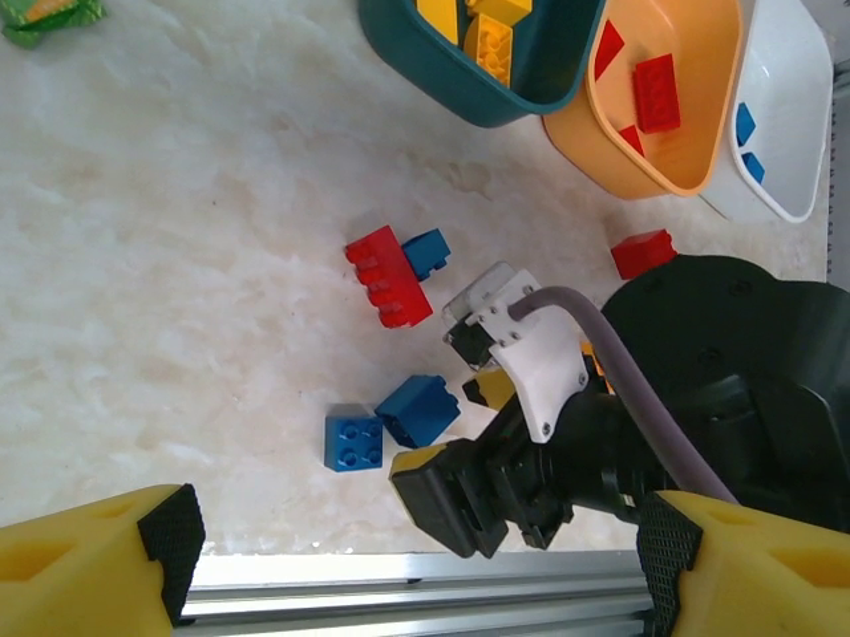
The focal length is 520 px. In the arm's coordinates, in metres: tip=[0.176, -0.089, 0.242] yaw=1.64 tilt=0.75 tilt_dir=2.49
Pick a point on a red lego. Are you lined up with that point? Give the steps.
Red lego: at (379, 259)
Going straight down, the gripper lands at: (199, 411)
Error right in the picture ≈ 0.095 m
Error up in the picture ≈ 0.092 m
Picture right, in the arm's axes = (cos(yaw), sin(yaw)) = (cos(1.64), sin(1.64)) = (-0.069, 0.998)
Picture up, in the arm's axes = (-sin(yaw), cos(yaw)) = (-0.998, -0.069)
Move = error right × picture right + error up × picture up = 0.095 × (-0.069, 0.998) + 0.092 × (-0.998, -0.069) = (-0.098, 0.088) m
Goal = tip + move = (0.176, -0.089) + (-0.098, 0.088) = (0.078, -0.001) m
Distance to move = √((-0.098)² + 0.088²) = 0.132 m
Lined up (within 0.02 m)? 0.132 ≥ 0.02, so no
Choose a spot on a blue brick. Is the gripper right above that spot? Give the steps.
Blue brick: at (420, 410)
Going straight down, the gripper lands at: (199, 411)
Error right in the picture ≈ 0.125 m
Error up in the picture ≈ -0.001 m
Picture right, in the arm's axes = (cos(yaw), sin(yaw)) = (cos(1.64), sin(1.64)) = (-0.069, 0.998)
Picture up, in the arm's axes = (-sin(yaw), cos(yaw)) = (-0.998, -0.069)
Move = error right × picture right + error up × picture up = 0.125 × (-0.069, 0.998) + (-0.001) × (-0.998, -0.069) = (-0.008, 0.125) m
Goal = tip + move = (0.176, -0.089) + (-0.008, 0.125) = (0.168, 0.036) m
Distance to move = √((-0.008)² + 0.125²) = 0.125 m
Lined up (within 0.02 m)? 0.125 ≥ 0.02, so no
